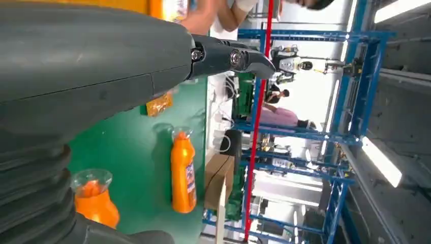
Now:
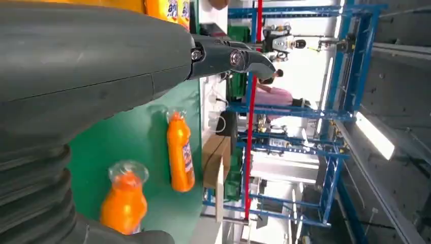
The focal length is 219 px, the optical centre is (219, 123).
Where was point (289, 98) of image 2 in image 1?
[295, 119]
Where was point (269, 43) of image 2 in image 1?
[276, 64]
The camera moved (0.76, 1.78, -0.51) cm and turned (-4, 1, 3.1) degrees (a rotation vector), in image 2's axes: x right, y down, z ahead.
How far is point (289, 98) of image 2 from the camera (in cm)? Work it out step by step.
Same point in image 1: (295, 119)
Lens distortion: small
Without the rotation = (295, 119) rotated by (4, -1, -3.1) degrees = (290, 100)
Shift in y = 100 - 98 = 2 px, too small to triangulate
Estimated depth ≈ 265.2 cm
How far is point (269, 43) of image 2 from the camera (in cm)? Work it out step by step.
Same point in image 1: (276, 64)
Lens distortion: small
Without the rotation = (276, 64) rotated by (4, -1, -3.1) degrees = (269, 45)
Shift in y = 45 - 43 = 2 px, too small to triangulate
Estimated depth ≈ 361.9 cm
